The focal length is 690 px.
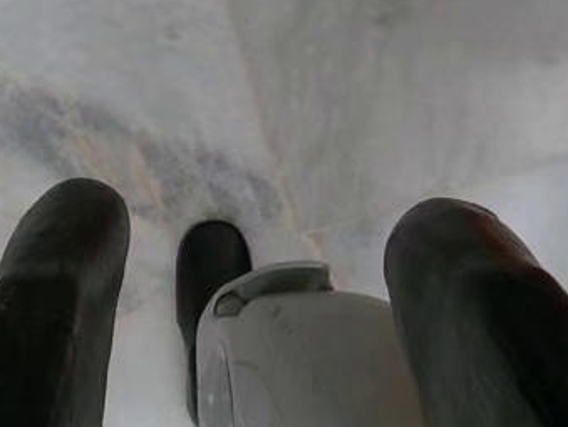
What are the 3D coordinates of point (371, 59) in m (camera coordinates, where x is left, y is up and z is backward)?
(-0.081, 0.148, -0.665)

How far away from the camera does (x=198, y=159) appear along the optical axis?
643 millimetres

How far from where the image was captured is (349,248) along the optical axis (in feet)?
2.199

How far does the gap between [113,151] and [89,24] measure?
122 millimetres

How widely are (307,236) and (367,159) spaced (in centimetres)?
9.4

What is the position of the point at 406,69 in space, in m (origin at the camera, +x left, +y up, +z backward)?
(-0.115, 0.139, -0.671)

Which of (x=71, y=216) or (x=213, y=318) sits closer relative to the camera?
(x=71, y=216)

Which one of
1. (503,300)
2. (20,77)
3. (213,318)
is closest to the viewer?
(503,300)

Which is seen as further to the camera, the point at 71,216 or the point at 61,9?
the point at 61,9

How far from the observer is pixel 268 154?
654mm

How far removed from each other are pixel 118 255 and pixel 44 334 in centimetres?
3.3

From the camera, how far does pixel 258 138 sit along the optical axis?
0.651 metres

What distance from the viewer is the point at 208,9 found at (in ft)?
2.096

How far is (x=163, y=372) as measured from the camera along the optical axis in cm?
64.5

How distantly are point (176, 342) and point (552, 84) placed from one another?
0.443m

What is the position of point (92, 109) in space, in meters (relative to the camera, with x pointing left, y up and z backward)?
(0.180, 0.098, -0.627)

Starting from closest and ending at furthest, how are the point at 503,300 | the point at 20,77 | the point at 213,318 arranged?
the point at 503,300
the point at 213,318
the point at 20,77

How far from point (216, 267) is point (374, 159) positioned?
0.184 metres

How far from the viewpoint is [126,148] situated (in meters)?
0.632

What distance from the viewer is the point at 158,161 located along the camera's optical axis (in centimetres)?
63.8

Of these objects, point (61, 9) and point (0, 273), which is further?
point (61, 9)

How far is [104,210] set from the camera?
0.098 meters

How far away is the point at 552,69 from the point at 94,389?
2.280ft
